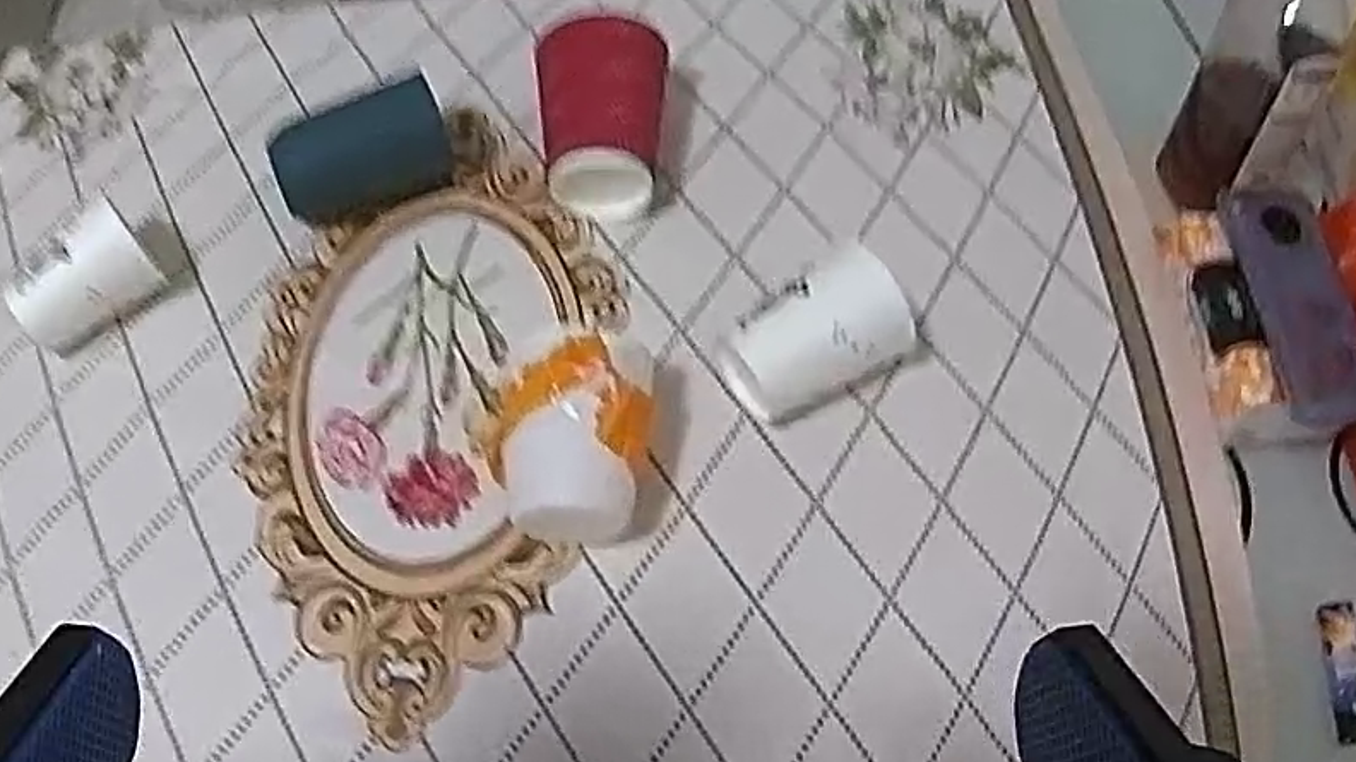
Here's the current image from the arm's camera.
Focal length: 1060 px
For an arm entering from the left edge of the camera's view, which of the paper cup seen at x=844, y=322 or the small cup seen at x=569, y=432 is first in line?
Answer:
the small cup
If this photo were printed on clear film and viewed from the back, would the small cup seen at x=569, y=432 be on the left or right of the paper cup seen at x=844, y=322?
Answer:
right
